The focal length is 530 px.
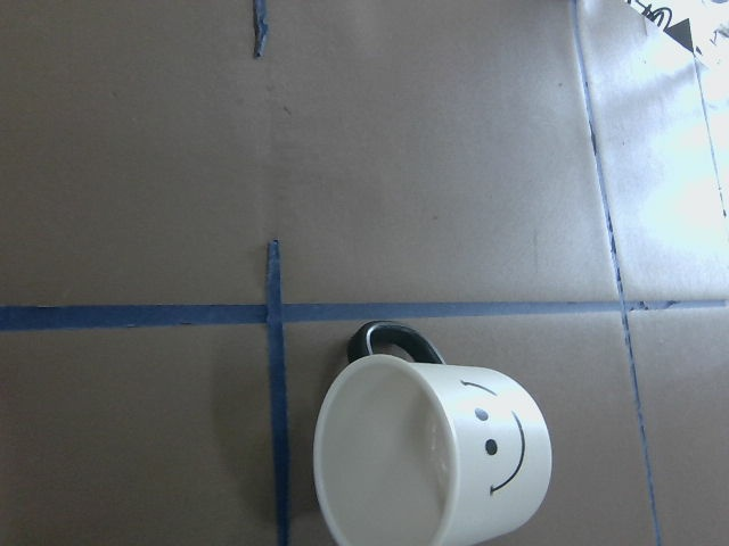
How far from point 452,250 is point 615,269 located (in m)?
0.246

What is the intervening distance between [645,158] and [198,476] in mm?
615

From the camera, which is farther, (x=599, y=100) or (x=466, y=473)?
(x=599, y=100)

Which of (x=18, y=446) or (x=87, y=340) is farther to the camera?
(x=87, y=340)

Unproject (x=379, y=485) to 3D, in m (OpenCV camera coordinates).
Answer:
(0.008, 0.110, 0.278)

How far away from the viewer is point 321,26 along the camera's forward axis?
0.336 meters

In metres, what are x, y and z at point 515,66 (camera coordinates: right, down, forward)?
(0.137, -0.189, 0.479)

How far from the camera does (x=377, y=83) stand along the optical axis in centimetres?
36.0

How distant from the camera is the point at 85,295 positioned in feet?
0.731

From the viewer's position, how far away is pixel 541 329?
432 millimetres

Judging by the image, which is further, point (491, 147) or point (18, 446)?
point (491, 147)

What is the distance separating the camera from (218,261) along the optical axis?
26.3 centimetres

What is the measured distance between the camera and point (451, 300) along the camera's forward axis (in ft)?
1.209

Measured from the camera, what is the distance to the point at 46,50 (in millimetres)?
230

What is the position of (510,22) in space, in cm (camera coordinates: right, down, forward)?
(13.5, -23.4, 48.8)

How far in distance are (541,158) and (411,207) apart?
0.185 m

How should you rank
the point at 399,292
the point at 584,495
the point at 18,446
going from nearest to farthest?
the point at 18,446
the point at 399,292
the point at 584,495

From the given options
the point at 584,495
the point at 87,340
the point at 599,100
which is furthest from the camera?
the point at 599,100

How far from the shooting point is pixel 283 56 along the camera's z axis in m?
0.312

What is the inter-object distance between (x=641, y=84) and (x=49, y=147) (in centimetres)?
68.5

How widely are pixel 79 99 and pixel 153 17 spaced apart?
6.3 cm

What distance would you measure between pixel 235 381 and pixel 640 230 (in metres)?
0.507

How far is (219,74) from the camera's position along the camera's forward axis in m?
0.283
